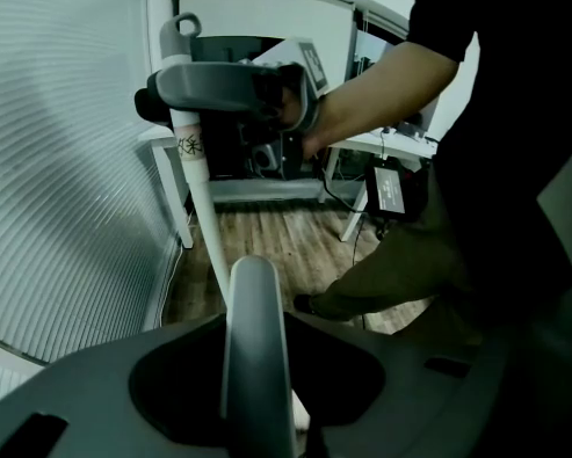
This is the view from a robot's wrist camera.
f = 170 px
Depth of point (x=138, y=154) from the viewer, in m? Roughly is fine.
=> 0.58
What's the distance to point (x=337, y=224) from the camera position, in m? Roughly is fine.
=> 1.44
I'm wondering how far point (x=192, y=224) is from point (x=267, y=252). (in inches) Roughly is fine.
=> 24
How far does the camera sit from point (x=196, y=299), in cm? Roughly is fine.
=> 79
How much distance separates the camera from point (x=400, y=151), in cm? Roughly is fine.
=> 81
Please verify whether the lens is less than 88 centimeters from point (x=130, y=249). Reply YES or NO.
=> YES
